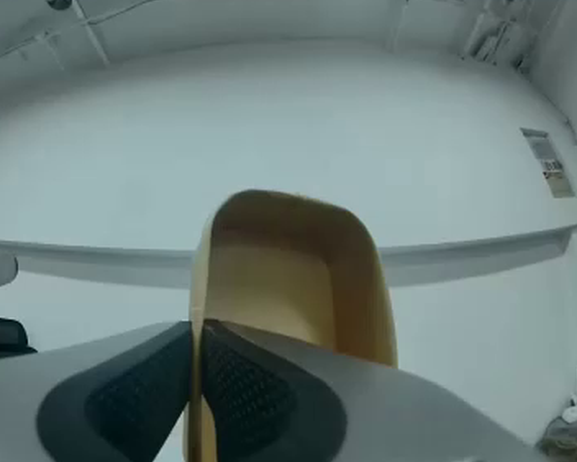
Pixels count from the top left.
Operator: the depth at point (102, 207)?
Robot: 103 centimeters.
Operator: which of point (13, 240) and point (18, 328) does the camera see from farther away
Robot: Point (13, 240).
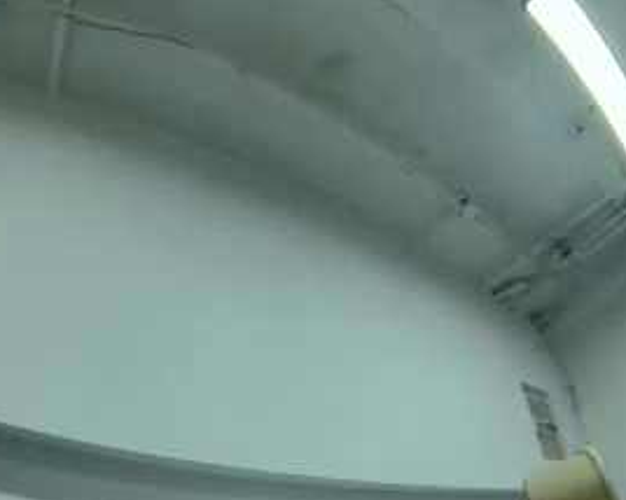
Operator: the depth at point (519, 377)?
Robot: 214 centimeters.
Operator: which of point (458, 223) and point (293, 419) does the camera see from farther away
Robot: Point (458, 223).
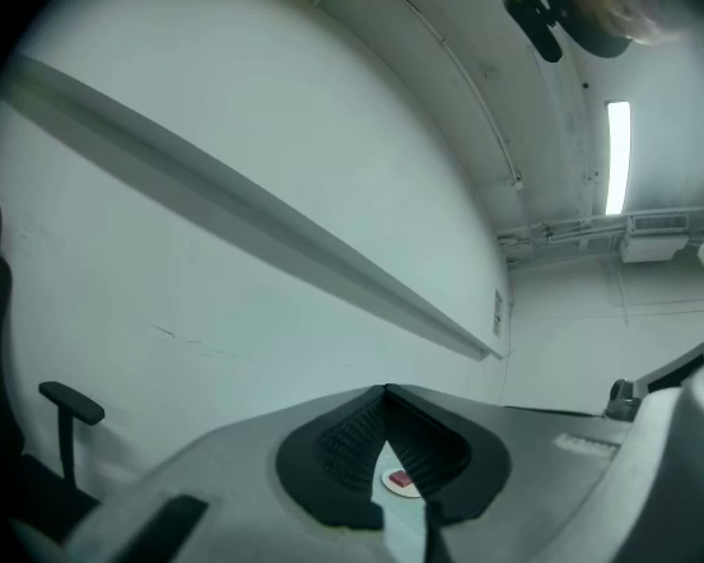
Operator: the depth at point (422, 251)?
Robot: 103 centimeters.
Operator: which of point (489, 159) and point (353, 201) does the camera see from farther away
Robot: Point (489, 159).
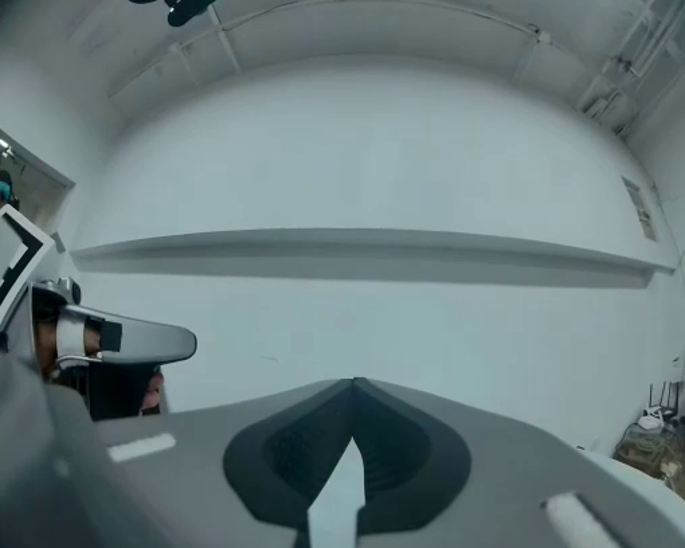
Operator: the depth at point (233, 265)?
Robot: 94 centimeters.
